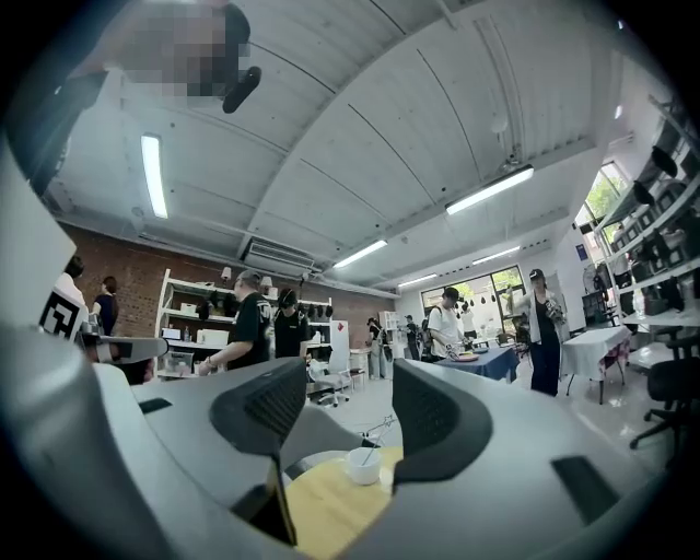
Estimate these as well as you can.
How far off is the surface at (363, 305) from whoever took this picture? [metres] The surface at (363, 305) has a depth from the camera of 5.55 meters.
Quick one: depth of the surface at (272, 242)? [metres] The image puts the surface at (272, 242) at a depth of 2.90 meters.
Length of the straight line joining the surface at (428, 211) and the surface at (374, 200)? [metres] Straight-line distance, the surface at (428, 211) to the surface at (374, 200): 0.89 meters.
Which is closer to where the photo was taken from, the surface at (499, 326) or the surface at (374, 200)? Between the surface at (499, 326) and the surface at (374, 200), the lens is nearest to the surface at (374, 200).
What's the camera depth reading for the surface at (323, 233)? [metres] From the lens, the surface at (323, 233) is about 2.96 meters away.
